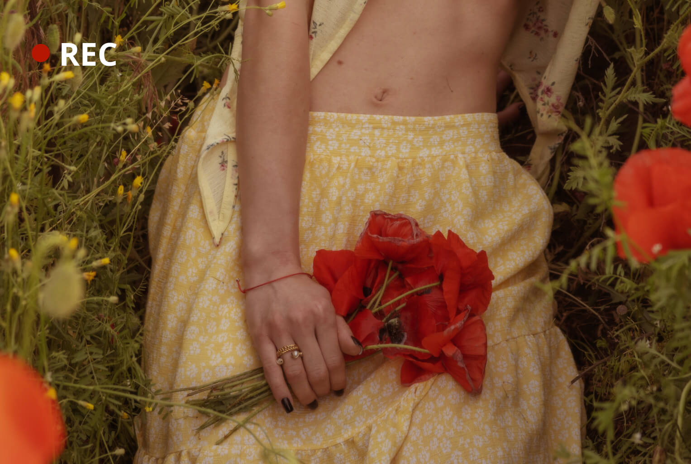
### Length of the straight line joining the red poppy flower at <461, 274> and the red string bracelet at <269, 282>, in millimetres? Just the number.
193

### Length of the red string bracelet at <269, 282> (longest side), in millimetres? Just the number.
77

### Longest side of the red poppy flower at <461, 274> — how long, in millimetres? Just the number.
89

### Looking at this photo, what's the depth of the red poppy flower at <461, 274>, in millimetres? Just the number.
911

